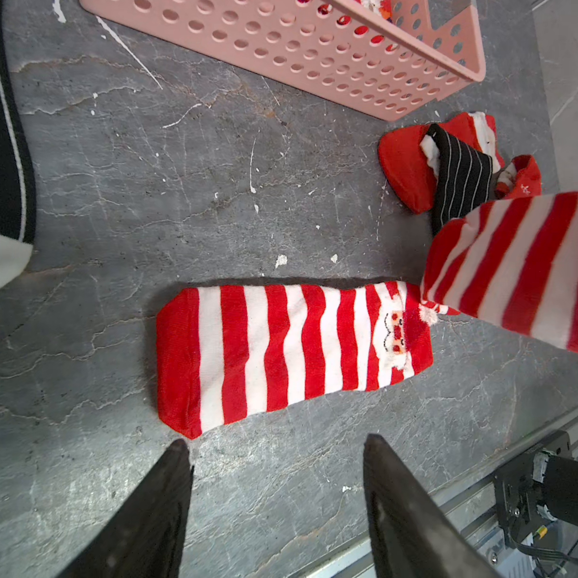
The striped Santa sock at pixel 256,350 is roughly 76 mm across.
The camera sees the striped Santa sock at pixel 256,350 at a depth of 204 mm.
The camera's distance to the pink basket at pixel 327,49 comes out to 215 mm.
